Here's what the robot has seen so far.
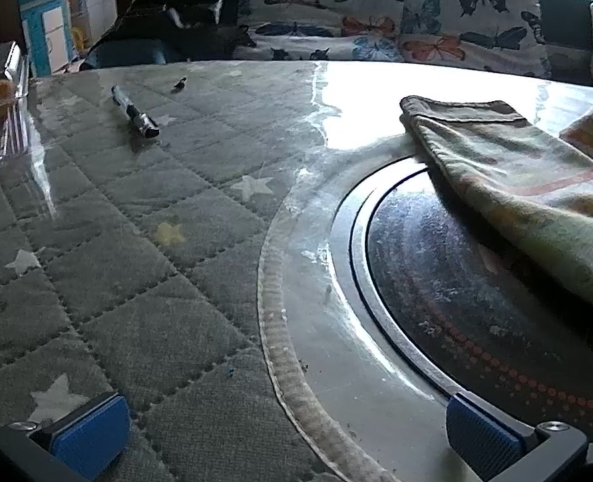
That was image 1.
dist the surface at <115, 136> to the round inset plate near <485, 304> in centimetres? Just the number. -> 28.5
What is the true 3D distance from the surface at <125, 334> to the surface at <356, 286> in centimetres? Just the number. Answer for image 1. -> 10.0
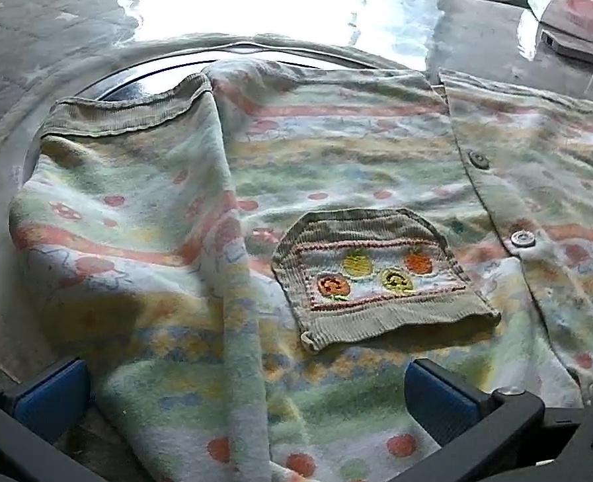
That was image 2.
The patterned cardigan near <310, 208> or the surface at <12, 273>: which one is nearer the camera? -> surface at <12, 273>
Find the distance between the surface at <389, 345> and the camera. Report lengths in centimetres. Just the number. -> 17.4
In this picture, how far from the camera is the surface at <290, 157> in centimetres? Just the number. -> 25.8
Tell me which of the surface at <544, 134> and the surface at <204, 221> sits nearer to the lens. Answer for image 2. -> surface at <204, 221>
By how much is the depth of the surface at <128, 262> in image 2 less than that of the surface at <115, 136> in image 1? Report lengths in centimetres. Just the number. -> 18.4
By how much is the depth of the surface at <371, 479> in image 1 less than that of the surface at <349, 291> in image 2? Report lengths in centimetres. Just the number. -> 5.8
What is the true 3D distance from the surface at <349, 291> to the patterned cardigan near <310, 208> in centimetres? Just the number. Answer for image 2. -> 5.1
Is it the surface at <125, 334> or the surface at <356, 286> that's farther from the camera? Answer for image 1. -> surface at <356, 286>
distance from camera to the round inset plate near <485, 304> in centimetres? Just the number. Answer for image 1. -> 20.5
